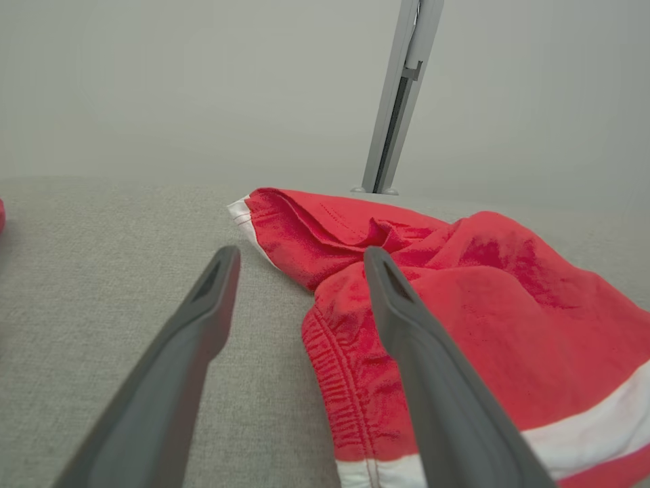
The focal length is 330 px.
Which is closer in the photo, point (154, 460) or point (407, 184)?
point (154, 460)

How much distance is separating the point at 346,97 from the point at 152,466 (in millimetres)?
666

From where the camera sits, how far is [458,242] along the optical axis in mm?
204

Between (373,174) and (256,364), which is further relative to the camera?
(373,174)

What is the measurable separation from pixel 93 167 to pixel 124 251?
0.517 meters

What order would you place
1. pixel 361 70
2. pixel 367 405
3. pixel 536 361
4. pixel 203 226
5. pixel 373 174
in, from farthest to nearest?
pixel 373 174 → pixel 361 70 → pixel 203 226 → pixel 536 361 → pixel 367 405

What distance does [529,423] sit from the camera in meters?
0.167

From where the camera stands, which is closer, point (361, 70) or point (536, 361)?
point (536, 361)

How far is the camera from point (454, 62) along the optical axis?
24.78 inches

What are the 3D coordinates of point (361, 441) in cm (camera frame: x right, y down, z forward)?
(1.4, 7.9, 13.5)

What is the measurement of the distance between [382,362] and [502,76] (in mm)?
710

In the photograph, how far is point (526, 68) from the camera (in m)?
0.645

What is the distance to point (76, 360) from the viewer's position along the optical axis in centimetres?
18.1

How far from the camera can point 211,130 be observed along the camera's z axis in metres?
0.635

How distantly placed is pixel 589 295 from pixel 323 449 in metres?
0.219

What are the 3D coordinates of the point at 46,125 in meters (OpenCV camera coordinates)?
(-0.525, -0.223, 0.589)

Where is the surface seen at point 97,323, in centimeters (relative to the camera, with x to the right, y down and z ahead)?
(-14.2, 5.0, 20.2)

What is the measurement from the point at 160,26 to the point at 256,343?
0.581 meters

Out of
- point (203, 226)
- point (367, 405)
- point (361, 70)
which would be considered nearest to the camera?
point (367, 405)

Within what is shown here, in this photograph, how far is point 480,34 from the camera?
0.605m

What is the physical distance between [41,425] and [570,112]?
927 mm

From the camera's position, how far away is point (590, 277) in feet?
0.818

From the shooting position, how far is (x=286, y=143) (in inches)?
26.30
